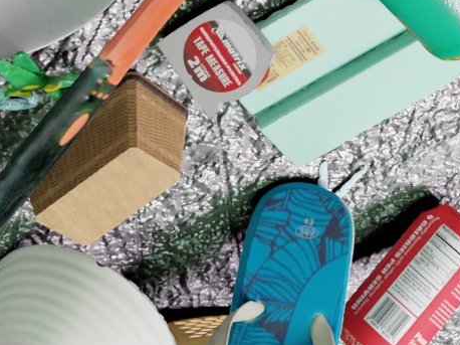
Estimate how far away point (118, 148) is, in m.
0.60
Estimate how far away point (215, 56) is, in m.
0.59
